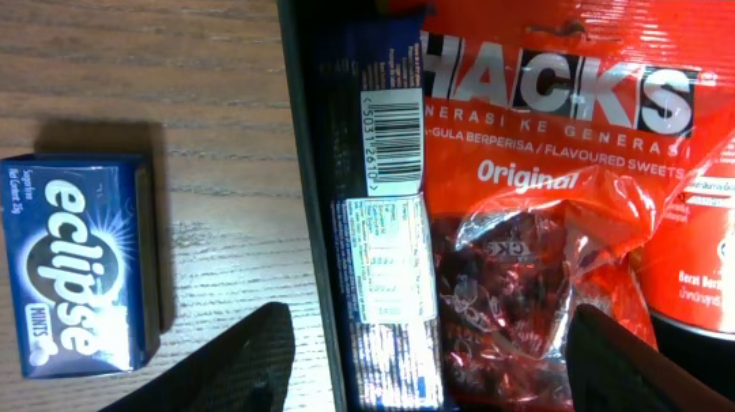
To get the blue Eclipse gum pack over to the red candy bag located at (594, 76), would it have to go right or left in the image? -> Right.
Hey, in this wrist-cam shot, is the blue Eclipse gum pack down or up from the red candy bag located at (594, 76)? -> Down.
